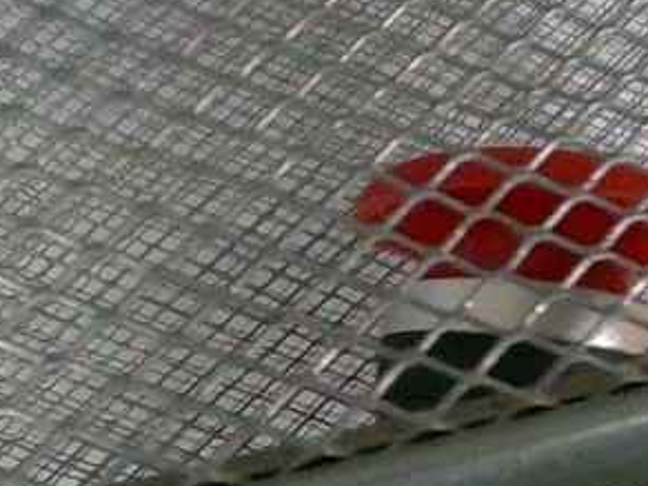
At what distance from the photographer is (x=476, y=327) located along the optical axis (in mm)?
82

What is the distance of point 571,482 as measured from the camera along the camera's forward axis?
0.240 ft

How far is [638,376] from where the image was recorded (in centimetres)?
7.5

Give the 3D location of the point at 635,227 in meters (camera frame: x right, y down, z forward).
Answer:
(0.033, -0.002, 0.092)

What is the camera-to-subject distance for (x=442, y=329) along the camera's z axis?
0.083 meters

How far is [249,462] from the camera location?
74 mm

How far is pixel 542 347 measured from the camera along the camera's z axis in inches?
3.09

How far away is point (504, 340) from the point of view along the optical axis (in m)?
0.080

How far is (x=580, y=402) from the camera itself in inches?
2.92

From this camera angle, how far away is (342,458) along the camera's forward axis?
75mm
